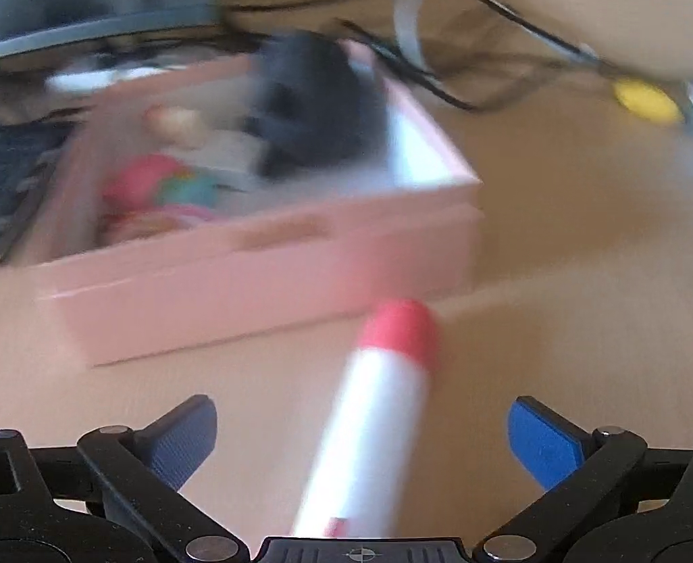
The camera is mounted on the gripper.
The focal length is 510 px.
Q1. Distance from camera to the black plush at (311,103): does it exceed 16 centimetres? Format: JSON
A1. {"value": true}

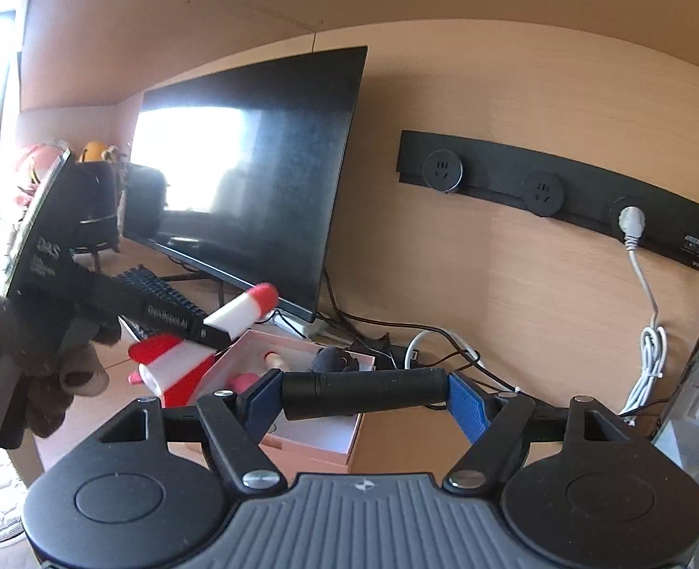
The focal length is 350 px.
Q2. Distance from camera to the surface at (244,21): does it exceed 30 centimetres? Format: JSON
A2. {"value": true}

